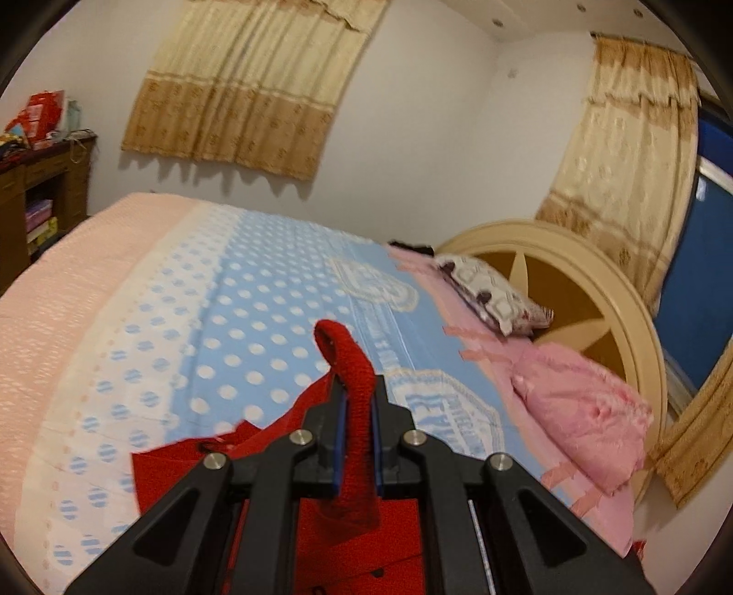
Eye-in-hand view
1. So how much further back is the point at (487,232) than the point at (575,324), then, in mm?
558
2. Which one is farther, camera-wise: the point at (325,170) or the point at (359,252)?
point at (325,170)
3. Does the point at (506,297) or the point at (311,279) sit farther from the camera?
point at (506,297)
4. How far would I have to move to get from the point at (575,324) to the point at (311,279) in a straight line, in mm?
1105
